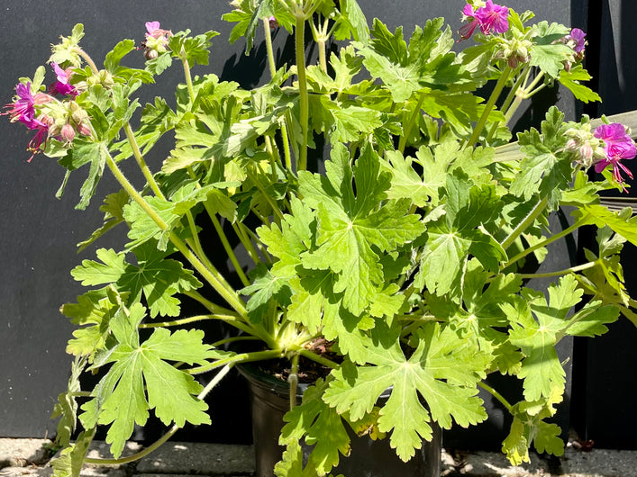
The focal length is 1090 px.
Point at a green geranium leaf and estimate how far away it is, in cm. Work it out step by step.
Position in the image: (413, 387)
Endpoints: (324, 394), (477, 381)
Span in pixels = sqrt((477 - 324)^2 + (394 - 381)^2) = 154 px
Actual span ≈ 11.7 cm
Distance from the camera = focal length * actual span / span in pixels = 1090 * 11.7 / 154 = 82.8 cm
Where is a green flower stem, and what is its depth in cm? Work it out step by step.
Position in the image: (181, 245)
Endpoints: (105, 152), (249, 322)
Span in pixels = sqrt((249 - 105)^2 + (322 - 152)^2) = 223 px
Actual span ≈ 19.1 cm
Distance from the camera = focal length * actual span / span in pixels = 1090 * 19.1 / 223 = 93.4 cm
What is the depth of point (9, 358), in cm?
117.8
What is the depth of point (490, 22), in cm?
94.2
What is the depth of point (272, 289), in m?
0.87
